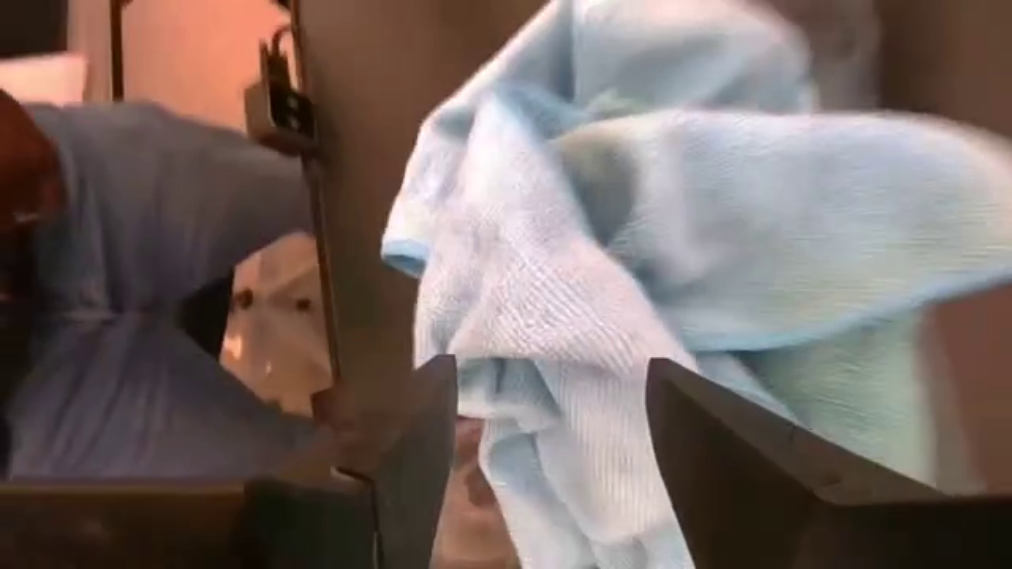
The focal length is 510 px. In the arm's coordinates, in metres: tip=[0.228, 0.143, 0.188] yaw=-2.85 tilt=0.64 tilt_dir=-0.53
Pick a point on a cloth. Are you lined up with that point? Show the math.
Cloth: pixel (644, 215)
Going straight down, the gripper lands at: (600, 365)
Offset right in the picture ≈ 0.009 m
Offset up in the picture ≈ 0.043 m
Picture right, in the arm's axes = (cos(yaw), sin(yaw)) = (cos(-2.85), sin(-2.85)) = (-0.958, -0.287)
Picture up, in the arm's axes = (-sin(yaw), cos(yaw)) = (0.287, -0.958)
Move = offset right × picture right + offset up × picture up = 0.009 × (-0.958, -0.287) + 0.043 × (0.287, -0.958) = (0.004, -0.044) m
Goal = tip + move = (0.228, 0.143) + (0.004, -0.044) = (0.232, 0.099) m
Length of the move = √(0.004² + (-0.044)²) = 0.044 m
Lined up (within 0.02 m)? 0.044 ≥ 0.02, so no
